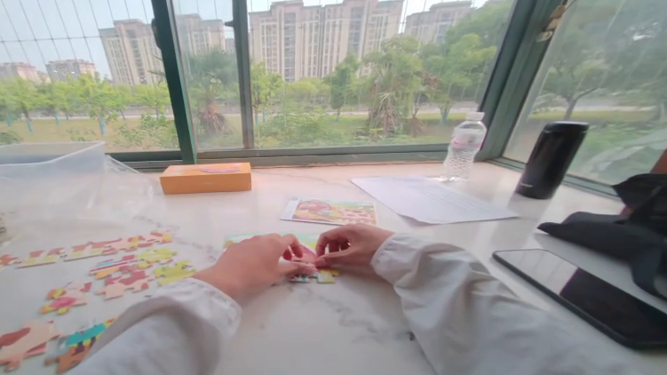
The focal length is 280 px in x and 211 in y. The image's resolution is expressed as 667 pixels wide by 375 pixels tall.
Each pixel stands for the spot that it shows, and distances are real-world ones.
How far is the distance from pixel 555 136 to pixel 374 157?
0.421 metres

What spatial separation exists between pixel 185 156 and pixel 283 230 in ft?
1.667

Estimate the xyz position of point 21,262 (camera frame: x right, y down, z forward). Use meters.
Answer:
(-0.476, 0.157, 0.324)

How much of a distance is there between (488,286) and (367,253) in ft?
0.408

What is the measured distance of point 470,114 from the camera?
793 millimetres

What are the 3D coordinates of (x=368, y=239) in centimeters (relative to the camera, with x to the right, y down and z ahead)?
(4.1, 9.2, 40.4)

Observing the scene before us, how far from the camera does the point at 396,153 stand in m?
1.040

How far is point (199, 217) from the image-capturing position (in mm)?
518

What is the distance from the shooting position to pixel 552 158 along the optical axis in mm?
729

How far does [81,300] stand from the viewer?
0.910ft

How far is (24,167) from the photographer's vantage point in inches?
16.51

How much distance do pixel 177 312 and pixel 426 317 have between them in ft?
0.787

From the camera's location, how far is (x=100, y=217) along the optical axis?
45.6 cm

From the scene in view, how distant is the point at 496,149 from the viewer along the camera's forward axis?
1.082 meters

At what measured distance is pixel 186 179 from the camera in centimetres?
61.3

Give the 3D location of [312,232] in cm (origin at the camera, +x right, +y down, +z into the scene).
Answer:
(-3.9, 10.3, 49.4)
